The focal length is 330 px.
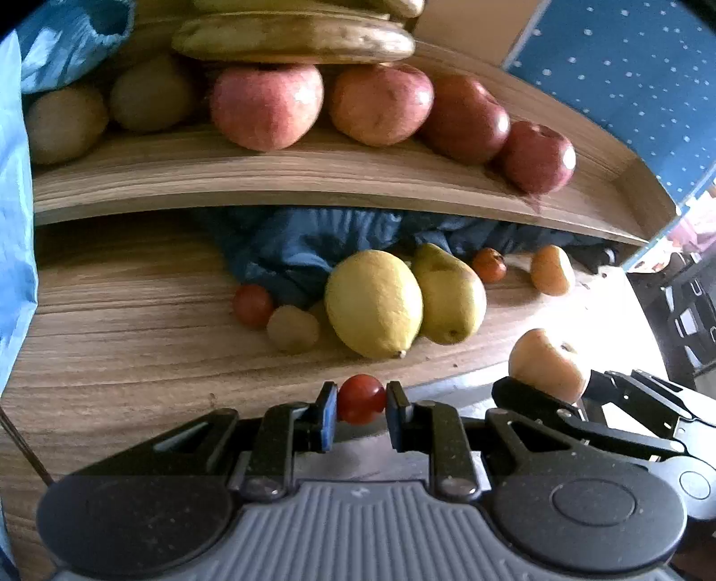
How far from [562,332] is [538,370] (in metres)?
0.159

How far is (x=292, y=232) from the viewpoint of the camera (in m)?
0.190

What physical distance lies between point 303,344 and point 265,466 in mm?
121

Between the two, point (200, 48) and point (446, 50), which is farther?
point (446, 50)

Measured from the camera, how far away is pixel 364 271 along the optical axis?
0.586 ft

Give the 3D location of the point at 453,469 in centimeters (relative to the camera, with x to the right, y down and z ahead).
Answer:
(2.1, 3.6, 6.5)

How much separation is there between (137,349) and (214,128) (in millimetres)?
146

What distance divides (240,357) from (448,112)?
21.1 cm

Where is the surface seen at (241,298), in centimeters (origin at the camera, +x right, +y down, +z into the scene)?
(-7.0, -0.5, 18.5)

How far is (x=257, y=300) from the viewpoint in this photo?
187 mm

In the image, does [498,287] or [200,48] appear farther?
[498,287]

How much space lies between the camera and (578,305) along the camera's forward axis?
1.007 ft

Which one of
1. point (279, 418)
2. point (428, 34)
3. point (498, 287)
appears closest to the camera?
point (279, 418)

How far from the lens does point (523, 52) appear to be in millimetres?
206

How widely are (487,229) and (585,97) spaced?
0.217 metres

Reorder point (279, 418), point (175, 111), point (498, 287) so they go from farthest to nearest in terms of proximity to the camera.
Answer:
point (498, 287) > point (175, 111) > point (279, 418)

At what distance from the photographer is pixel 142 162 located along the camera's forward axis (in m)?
0.147

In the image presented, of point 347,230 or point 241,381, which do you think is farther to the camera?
point 347,230

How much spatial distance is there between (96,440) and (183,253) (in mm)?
137

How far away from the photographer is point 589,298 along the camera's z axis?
0.320 meters

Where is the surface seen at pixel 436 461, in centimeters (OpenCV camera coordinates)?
(1.7, 3.5, 6.9)

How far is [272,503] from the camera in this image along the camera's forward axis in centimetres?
5.6

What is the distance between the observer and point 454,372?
224 mm
